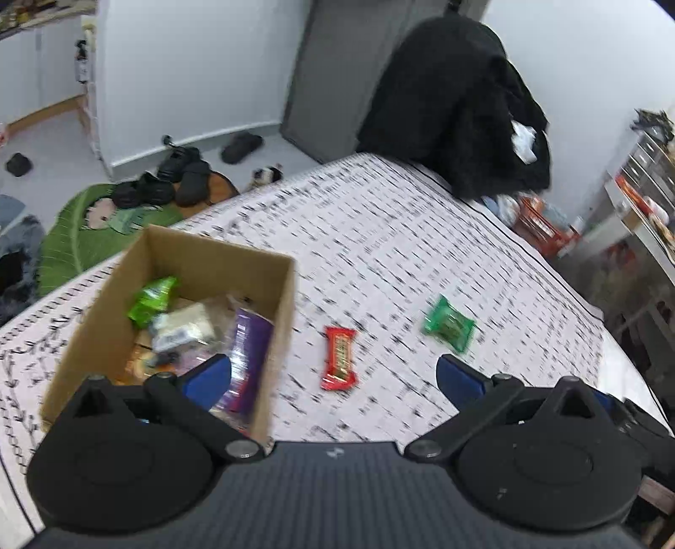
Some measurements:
Query: the depth at the red bar at (338, 357)?
Result: Somewhere near 0.308 metres.
Query: Out of the box at (186, 258) and the spot at (573, 319), which is closer in?
Result: The box at (186, 258) is closer.
Query: Depth estimate for the spot at (274, 415), please.
Result: It's about 0.265 metres away.
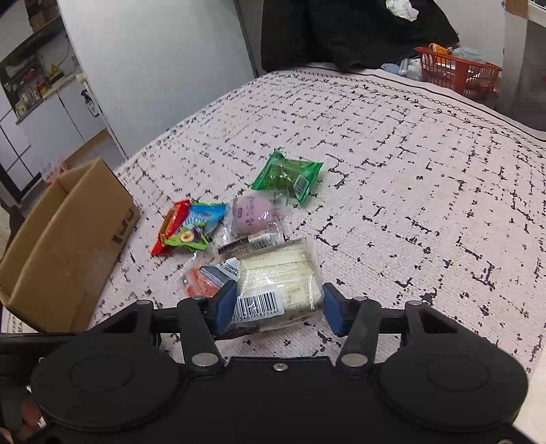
Query: the depth at the spot at (139, 240)?
Result: Somewhere near 0.273 metres.
Query: Out of the purple bun at (252, 213) and the spot at (420, 93), which is closer in?
Result: The purple bun at (252, 213) is closer.
Query: Depth estimate for the red bar at (169, 227), please.
Result: It's about 0.250 metres away.
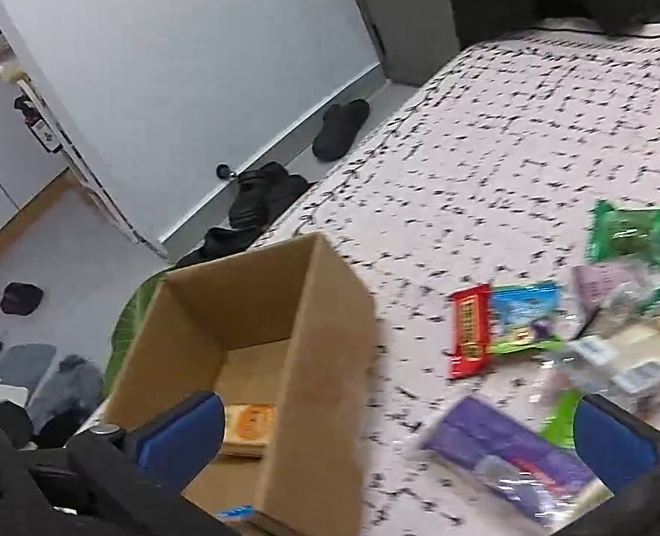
Query: the depth at the red bar at (471, 332)?
Result: Somewhere near 0.362 metres.
Query: Out of the spot at (364, 297) and the spot at (584, 430), which is closer in?
Result: The spot at (584, 430) is closer.
Query: Depth estimate for the green packet at (630, 232), please.
Result: It's about 0.339 metres away.
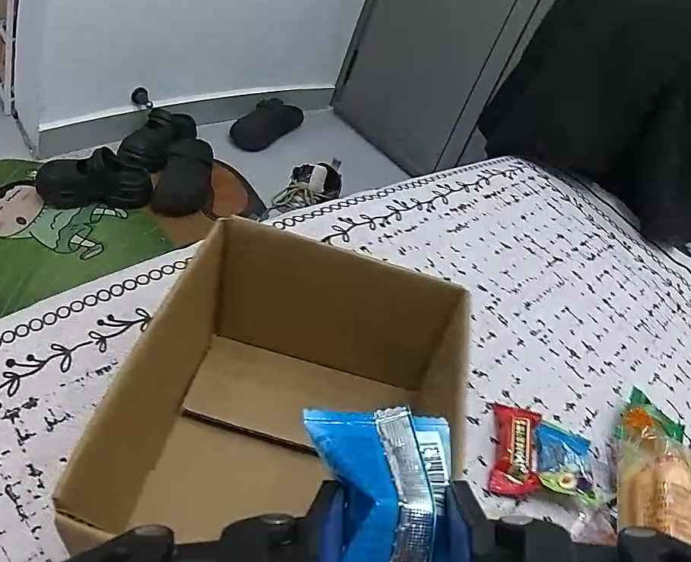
Query: the depth at the cardboard box at (265, 384)?
Result: Somewhere near 0.355 metres.
Query: Out of the spot at (560, 161) and the blue snack packet at (387, 483), which is closer in?
Result: The blue snack packet at (387, 483) is closer.
Query: Depth estimate for the spot at (596, 23), please.
Result: It's about 0.634 metres away.
